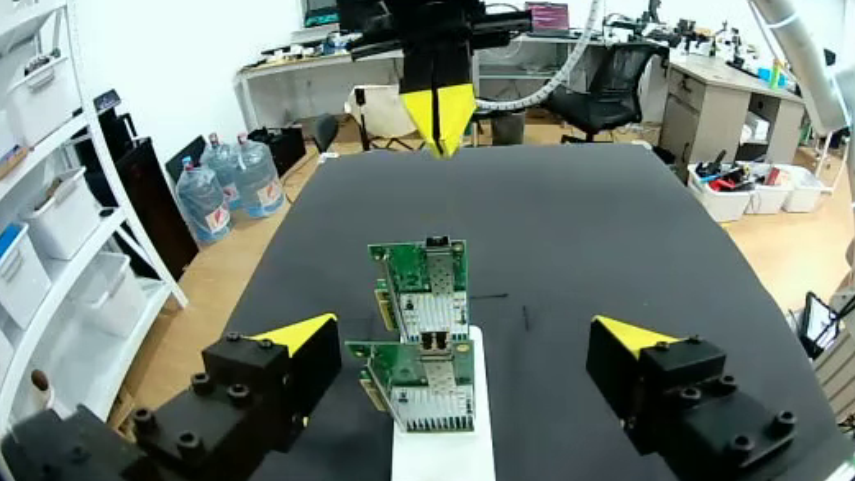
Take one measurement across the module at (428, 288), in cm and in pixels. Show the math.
Physical span ≈ 6.6 cm
Edges: (374, 293), (467, 286)
Span in the image = √((467 - 374)² + (293 - 286)²) = 93 px
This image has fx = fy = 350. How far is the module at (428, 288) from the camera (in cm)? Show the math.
Depth = focal length × physical span / span in the image = 350 × 6.6 / 93 = 24.8 cm
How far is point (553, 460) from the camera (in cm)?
20.7
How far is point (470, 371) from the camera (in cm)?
16.5
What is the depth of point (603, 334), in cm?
9.7
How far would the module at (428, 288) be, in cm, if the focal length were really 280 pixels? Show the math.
Depth = focal length × physical span / span in the image = 280 × 6.6 / 93 = 19.9 cm
